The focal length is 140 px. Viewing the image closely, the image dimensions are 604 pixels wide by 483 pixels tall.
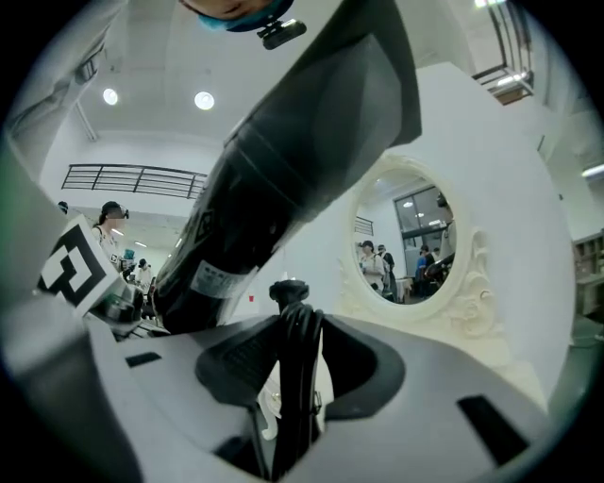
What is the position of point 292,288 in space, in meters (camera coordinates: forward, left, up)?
(0.100, 0.008, -0.033)

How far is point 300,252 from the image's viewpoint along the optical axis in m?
1.152

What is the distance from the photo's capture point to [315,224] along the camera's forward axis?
1022 mm

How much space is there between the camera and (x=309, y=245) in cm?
106.3

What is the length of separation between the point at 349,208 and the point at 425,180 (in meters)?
0.371

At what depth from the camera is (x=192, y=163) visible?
3.005m

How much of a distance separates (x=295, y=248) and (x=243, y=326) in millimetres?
1161

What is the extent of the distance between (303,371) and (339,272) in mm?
698

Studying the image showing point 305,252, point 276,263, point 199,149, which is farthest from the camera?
point 199,149

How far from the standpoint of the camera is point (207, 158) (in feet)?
10.762

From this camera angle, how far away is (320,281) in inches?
35.70

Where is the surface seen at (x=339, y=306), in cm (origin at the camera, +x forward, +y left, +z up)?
(68.9, -18.9, -32.9)

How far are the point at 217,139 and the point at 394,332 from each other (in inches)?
199.74

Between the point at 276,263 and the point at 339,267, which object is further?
the point at 276,263

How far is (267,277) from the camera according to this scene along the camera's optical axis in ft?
4.192

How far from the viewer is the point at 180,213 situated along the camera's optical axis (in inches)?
106.77

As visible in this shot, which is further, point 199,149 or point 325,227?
point 199,149

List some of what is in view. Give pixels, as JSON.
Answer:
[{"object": "cord", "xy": [294, 330]}]
